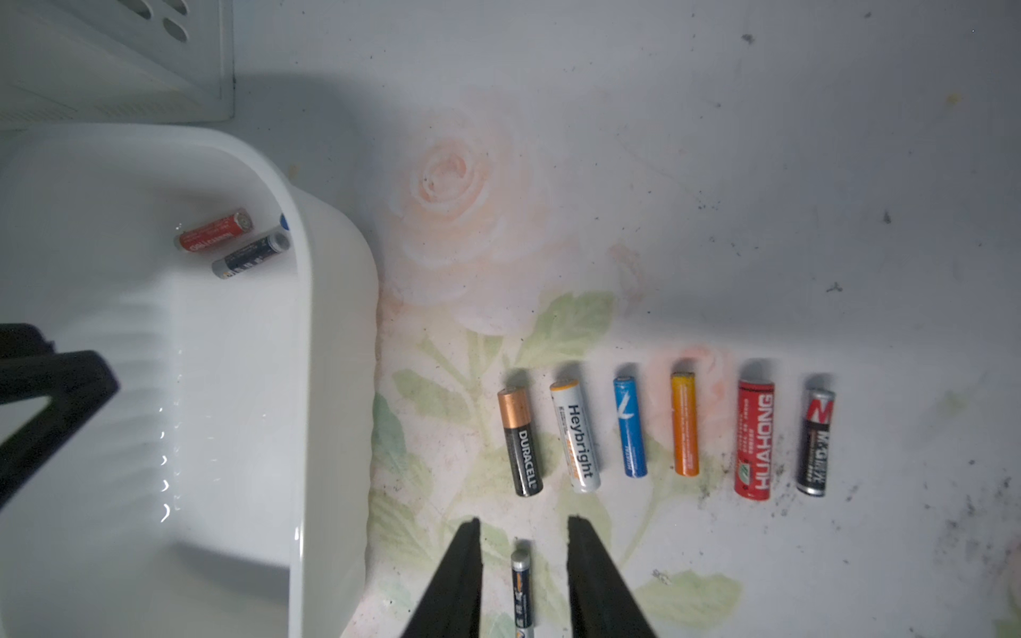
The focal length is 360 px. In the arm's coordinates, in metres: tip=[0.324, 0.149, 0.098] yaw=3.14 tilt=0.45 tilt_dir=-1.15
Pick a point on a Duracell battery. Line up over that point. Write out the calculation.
Duracell battery: at (516, 413)
Where the gripper would land: (548, 426)
Offset right in the picture ≈ -0.014 m
Offset up in the picture ≈ 0.009 m
Picture right, in the arm's axes = (cos(yaw), sin(yaw)) = (cos(3.14), sin(3.14)) = (-1.000, 0.002)
Picture up, in the arm's axes = (-sin(yaw), cos(yaw)) = (-0.002, -1.000)
Move = offset right * picture right + offset up * picture up = -0.014 * (-1.000, 0.002) + 0.009 * (-0.002, -1.000) = (0.014, -0.009) m
Target = tip + move = (0.324, 0.149) + (0.014, -0.009) = (0.338, 0.140) m
Distance to move = sqrt(0.014^2 + (-0.009)^2) = 0.017 m
Lined up before the move (within 0.02 m)? 0.017 < 0.02, so yes
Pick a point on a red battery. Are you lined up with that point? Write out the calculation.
Red battery: at (753, 472)
Where the gripper would land: (548, 426)
Offset right in the picture ≈ 0.089 m
Offset up in the picture ≈ -0.010 m
Picture right, in the arm's axes = (cos(yaw), sin(yaw)) = (cos(3.14), sin(3.14)) = (-1.000, 0.002)
Picture up, in the arm's axes = (-sin(yaw), cos(yaw)) = (-0.002, -1.000)
Move = offset right * picture right + offset up * picture up = 0.089 * (-1.000, 0.002) + (-0.010) * (-0.002, -1.000) = (-0.089, 0.010) m
Target = tip + move = (0.324, 0.149) + (-0.089, 0.010) = (0.235, 0.159) m
Distance to move = sqrt((-0.089)^2 + 0.010^2) = 0.090 m
Lined up (within 0.02 m)? 0.090 >= 0.02, so no
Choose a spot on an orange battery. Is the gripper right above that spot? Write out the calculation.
Orange battery: at (682, 379)
Where the gripper would land: (548, 426)
Offset right in the picture ≈ 0.060 m
Offset up in the picture ≈ 0.026 m
Picture right, in the arm's axes = (cos(yaw), sin(yaw)) = (cos(3.14), sin(3.14)) = (-1.000, 0.002)
Picture up, in the arm's axes = (-sin(yaw), cos(yaw)) = (-0.002, -1.000)
Move = offset right * picture right + offset up * picture up = 0.060 * (-1.000, 0.002) + 0.026 * (-0.002, -1.000) = (-0.060, -0.026) m
Target = tip + move = (0.324, 0.149) + (-0.060, -0.026) = (0.264, 0.123) m
Distance to move = sqrt((-0.060)^2 + (-0.026)^2) = 0.065 m
Lined up (within 0.02 m)? 0.065 >= 0.02, so no
